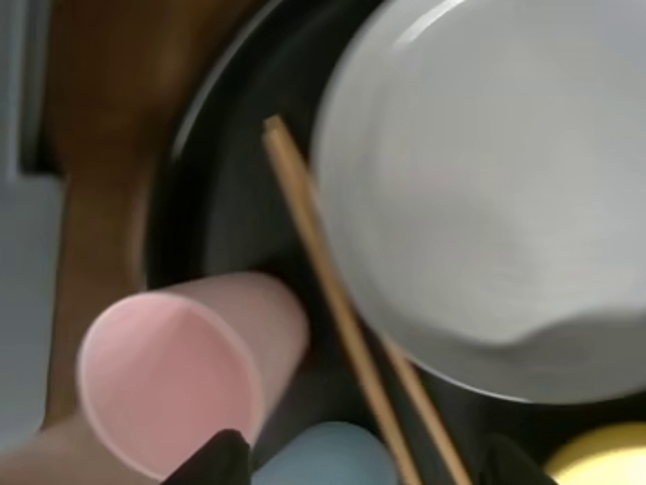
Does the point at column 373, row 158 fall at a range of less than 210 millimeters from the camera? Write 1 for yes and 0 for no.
0

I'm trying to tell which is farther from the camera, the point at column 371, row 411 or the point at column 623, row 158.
The point at column 371, row 411, by depth.

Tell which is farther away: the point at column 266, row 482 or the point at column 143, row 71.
The point at column 143, row 71 sits farther back.

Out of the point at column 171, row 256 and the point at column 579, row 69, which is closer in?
The nearer one is the point at column 579, row 69.

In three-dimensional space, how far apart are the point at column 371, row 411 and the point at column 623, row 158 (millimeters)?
I get 165 millimeters.

